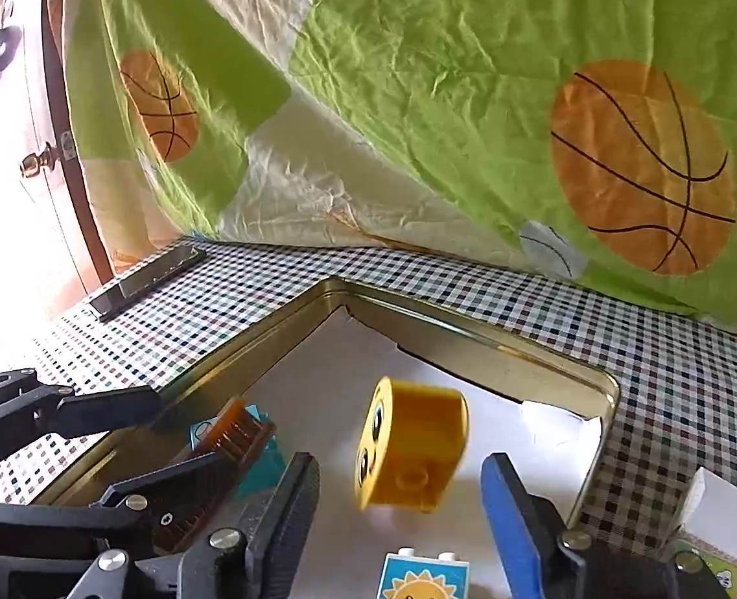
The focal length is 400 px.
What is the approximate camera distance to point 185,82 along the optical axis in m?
0.378

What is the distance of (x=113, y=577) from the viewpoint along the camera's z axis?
0.052 metres

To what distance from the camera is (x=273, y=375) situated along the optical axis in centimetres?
24.7

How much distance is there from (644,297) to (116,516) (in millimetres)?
377

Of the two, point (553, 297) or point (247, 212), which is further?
point (247, 212)

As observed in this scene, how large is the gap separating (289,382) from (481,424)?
12.0 centimetres

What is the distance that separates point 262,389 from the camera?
239 millimetres

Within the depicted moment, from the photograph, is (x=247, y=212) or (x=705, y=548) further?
(x=247, y=212)

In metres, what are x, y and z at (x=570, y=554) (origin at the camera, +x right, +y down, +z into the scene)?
(0.040, 0.050, 0.060)

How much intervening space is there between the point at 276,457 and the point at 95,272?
68.2 centimetres

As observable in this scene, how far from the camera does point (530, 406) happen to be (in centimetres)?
20.9

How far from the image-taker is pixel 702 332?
0.860 feet

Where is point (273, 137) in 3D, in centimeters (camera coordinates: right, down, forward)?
(-10.0, -17.2, 38.7)

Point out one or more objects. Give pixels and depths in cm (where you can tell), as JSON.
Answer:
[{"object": "yellow block", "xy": [413, 451]}, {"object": "tray", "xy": [605, 425], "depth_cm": 14.9}]

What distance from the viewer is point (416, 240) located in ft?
1.284

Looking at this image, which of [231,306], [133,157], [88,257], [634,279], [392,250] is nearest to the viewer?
[634,279]

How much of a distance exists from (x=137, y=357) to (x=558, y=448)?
0.333 m

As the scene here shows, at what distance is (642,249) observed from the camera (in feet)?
0.833
